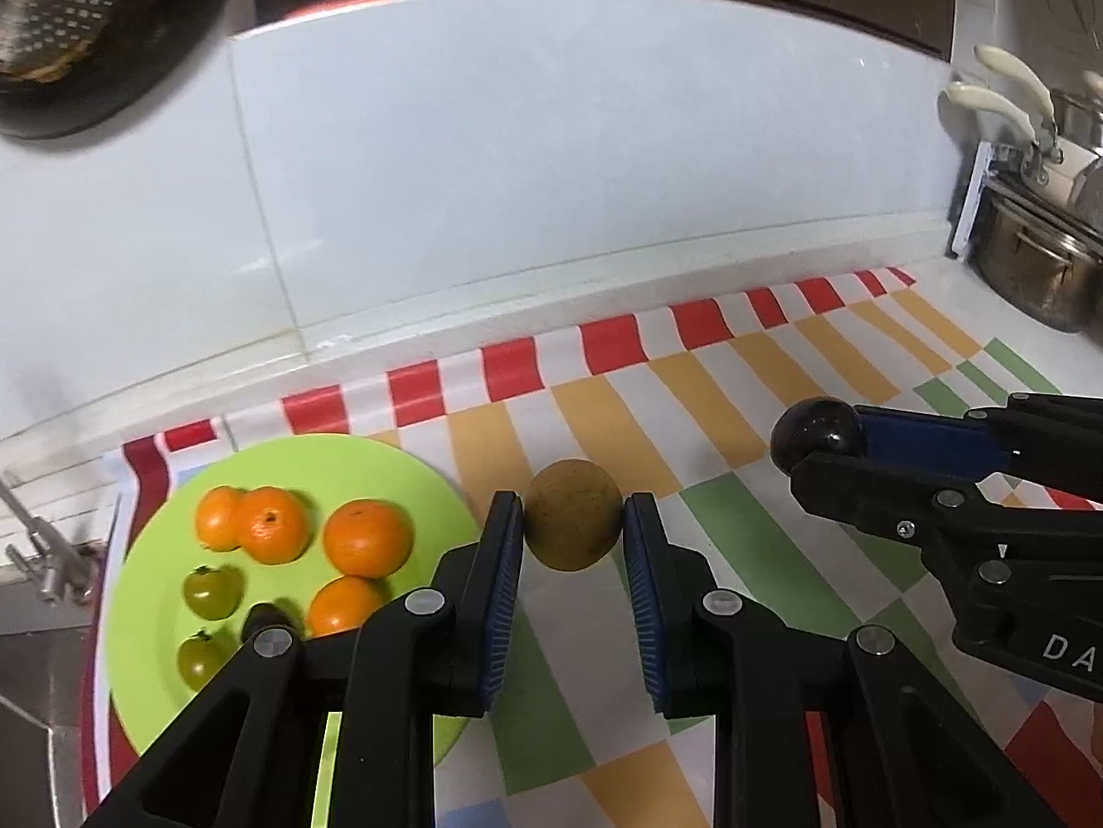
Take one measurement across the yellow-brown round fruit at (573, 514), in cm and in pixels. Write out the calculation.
True span: about 2.9 cm
Edge pixels: (573, 459), (573, 571)
Span in pixels = 571 - 459 = 112 px
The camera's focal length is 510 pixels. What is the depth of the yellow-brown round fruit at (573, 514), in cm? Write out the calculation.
Depth = focal length * true span / span in pixels = 510 * 2.9 / 112 = 13.2 cm
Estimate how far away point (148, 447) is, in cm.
25.4
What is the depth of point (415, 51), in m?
0.221
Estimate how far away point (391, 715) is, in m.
0.054
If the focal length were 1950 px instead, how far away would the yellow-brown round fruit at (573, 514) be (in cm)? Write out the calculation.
Depth = focal length * true span / span in pixels = 1950 * 2.9 / 112 = 50.5 cm
